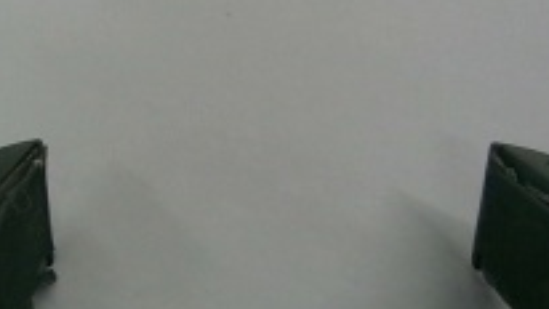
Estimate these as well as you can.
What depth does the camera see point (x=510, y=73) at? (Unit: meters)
0.135 m.
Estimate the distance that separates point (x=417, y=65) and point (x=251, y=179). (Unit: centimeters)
4.8 cm.
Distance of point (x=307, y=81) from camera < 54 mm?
No.
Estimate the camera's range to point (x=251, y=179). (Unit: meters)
0.113 m.
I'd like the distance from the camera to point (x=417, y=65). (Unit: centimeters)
13.2 cm.
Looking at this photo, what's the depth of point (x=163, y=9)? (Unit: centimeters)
13.1 cm.
